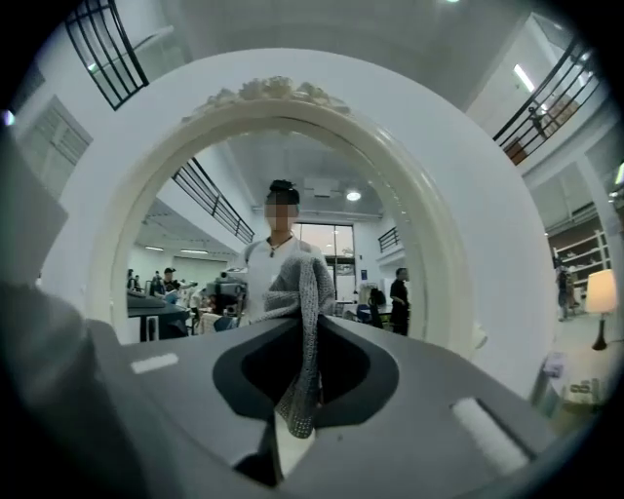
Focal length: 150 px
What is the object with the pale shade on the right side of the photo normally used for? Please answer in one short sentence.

It is normally used to provide light.

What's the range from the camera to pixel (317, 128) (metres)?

about 0.214 m

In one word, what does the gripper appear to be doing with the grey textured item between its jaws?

Holding

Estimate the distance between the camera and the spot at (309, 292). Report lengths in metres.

about 0.101 m

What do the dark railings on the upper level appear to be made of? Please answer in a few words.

Dark-coloured metal.

